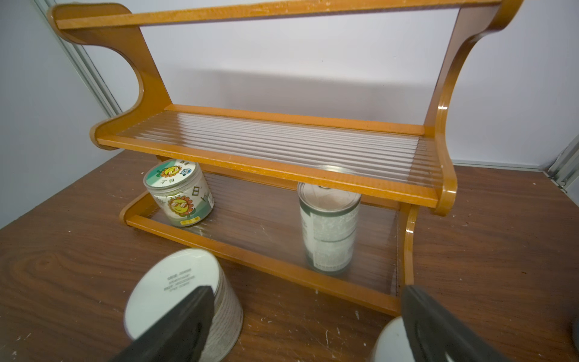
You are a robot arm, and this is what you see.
(1) how far the silver can near (330, 206) from gripper fingers
[A] 135.4 cm
[B] 29.0 cm
[C] 13.4 cm
[D] 62.6 cm
Solution: [C]
(2) how far the sunflower jar near (175, 184) from gripper fingers
[A] 16.5 cm
[B] 29.6 cm
Solution: [B]
